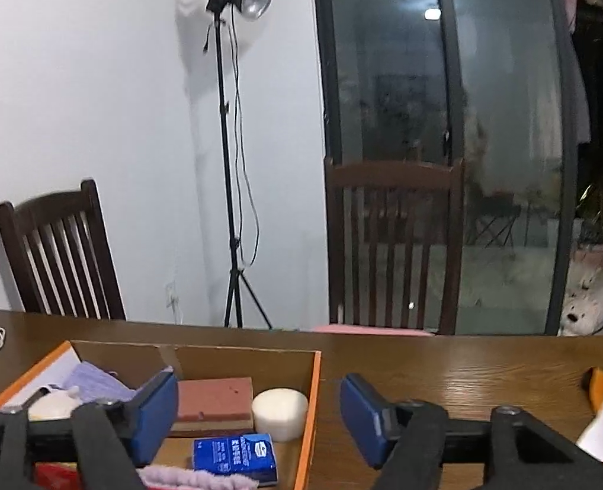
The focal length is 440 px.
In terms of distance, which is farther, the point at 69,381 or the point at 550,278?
the point at 550,278

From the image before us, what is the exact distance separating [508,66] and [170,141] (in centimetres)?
153.8

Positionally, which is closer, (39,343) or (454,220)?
(39,343)

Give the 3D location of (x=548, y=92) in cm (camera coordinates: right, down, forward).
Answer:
(115.1, -71.8, 172.7)

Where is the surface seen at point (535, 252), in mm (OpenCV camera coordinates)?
(1156, 16, 1961)

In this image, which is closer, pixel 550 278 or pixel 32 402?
pixel 32 402

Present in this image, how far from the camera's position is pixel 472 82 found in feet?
5.90

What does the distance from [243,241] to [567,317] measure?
67.20 inches

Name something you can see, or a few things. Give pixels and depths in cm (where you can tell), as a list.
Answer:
- dark-framed sliding glass door (467, 118)
- brown wooden table (467, 372): 52.9 cm

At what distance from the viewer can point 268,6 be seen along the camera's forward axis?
1.57m

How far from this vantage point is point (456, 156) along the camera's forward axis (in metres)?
1.84

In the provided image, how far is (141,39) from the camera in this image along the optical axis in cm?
145.8

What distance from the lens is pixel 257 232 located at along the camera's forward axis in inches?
77.88

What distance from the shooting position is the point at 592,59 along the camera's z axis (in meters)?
2.20

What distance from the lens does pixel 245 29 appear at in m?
1.77

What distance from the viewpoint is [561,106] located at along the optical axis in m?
1.70

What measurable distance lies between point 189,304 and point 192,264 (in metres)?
0.18

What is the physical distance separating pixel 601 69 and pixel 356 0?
1735mm
